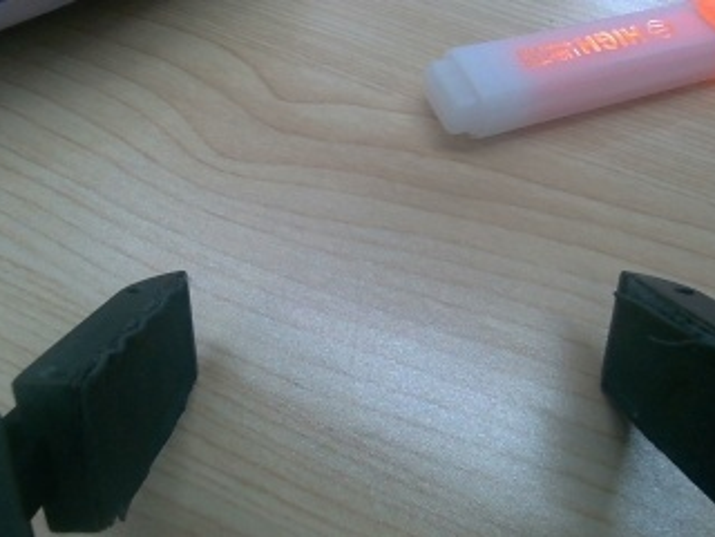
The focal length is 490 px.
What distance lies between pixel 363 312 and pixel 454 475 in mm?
38

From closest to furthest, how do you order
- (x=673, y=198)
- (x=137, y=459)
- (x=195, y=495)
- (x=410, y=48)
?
1. (x=137, y=459)
2. (x=195, y=495)
3. (x=673, y=198)
4. (x=410, y=48)

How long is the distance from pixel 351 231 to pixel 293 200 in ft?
0.056

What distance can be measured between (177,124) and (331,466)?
0.321ft

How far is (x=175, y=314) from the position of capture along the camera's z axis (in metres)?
0.079

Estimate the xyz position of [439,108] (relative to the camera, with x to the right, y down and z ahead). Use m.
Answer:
(0.021, -0.041, 0.126)

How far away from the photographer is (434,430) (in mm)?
96

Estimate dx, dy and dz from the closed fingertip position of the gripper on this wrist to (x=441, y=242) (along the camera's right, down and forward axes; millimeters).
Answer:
(11, -12, 3)

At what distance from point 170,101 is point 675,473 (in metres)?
0.149

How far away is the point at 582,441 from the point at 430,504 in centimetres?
3.2

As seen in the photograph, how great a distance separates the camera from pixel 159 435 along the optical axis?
7.4 cm

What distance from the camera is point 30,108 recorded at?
136 mm

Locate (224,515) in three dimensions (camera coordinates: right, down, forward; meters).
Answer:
(-0.024, 0.045, 0.089)

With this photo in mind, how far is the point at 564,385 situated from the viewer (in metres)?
0.100

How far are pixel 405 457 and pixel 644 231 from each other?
0.258ft

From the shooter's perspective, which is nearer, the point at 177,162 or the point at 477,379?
the point at 477,379

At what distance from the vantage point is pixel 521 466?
0.093 m

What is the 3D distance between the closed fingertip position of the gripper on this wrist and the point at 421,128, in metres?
0.049

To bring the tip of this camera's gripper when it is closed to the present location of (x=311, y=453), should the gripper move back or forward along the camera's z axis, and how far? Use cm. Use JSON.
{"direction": "back", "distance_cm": 1.9}

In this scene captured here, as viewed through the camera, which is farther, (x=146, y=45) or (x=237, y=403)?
(x=146, y=45)

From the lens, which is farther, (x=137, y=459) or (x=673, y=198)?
(x=673, y=198)

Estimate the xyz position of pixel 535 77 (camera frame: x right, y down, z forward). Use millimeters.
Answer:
(45, -48, 121)

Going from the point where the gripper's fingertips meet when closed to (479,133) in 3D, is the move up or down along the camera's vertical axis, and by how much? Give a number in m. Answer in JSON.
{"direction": "up", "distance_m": 0.041}

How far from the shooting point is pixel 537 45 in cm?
12.6

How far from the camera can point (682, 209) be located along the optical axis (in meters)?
0.119

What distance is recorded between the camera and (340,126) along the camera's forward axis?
0.132 meters

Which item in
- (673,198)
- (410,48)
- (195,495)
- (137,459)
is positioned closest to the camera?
(137,459)
